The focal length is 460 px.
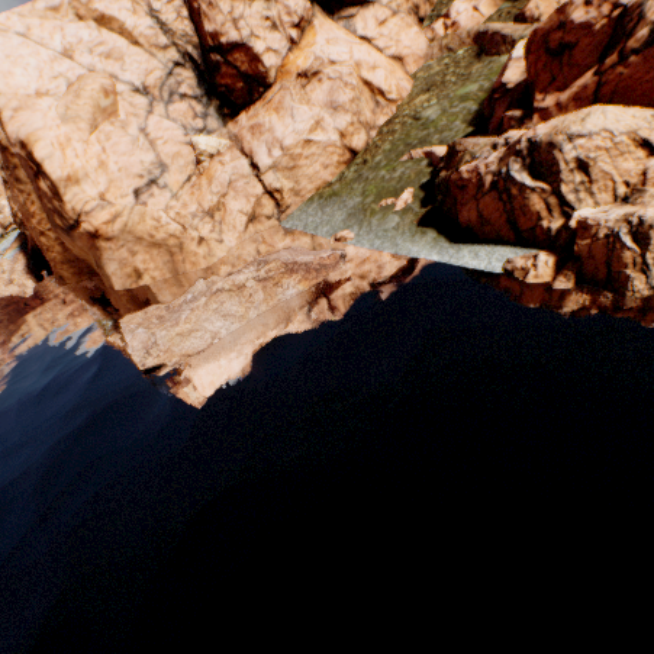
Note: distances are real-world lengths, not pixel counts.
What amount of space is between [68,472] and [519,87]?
3034cm

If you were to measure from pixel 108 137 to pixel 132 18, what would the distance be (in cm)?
1069

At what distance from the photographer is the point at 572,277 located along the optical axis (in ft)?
60.9

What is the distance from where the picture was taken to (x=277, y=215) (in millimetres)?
36844

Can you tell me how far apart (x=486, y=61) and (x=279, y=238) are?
19.7 m

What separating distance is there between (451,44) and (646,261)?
3285 cm

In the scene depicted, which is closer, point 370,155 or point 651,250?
point 651,250

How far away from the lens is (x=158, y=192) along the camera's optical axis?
130 feet

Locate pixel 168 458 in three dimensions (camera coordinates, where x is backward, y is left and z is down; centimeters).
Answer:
(-1663, 598, 500)

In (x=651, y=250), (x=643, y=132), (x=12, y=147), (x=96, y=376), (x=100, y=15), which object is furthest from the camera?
(x=100, y=15)

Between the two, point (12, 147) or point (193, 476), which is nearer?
point (193, 476)

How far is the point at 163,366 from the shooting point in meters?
22.4

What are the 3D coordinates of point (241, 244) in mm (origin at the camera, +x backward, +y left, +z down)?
(-35574, 6640, -6115)

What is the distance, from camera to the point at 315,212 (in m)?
34.4

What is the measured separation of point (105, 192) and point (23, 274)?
59.7 ft

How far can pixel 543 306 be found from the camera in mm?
18050

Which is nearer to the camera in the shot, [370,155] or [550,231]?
[550,231]

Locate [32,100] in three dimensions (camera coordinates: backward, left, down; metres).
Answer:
(-34.90, 22.23, -16.84)

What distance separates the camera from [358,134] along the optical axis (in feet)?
121

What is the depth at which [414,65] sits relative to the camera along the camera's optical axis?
43246mm

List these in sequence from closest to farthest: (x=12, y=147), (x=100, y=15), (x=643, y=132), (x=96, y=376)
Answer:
(x=643, y=132)
(x=96, y=376)
(x=12, y=147)
(x=100, y=15)

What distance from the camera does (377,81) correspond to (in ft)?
131

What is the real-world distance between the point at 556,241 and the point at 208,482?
1669cm
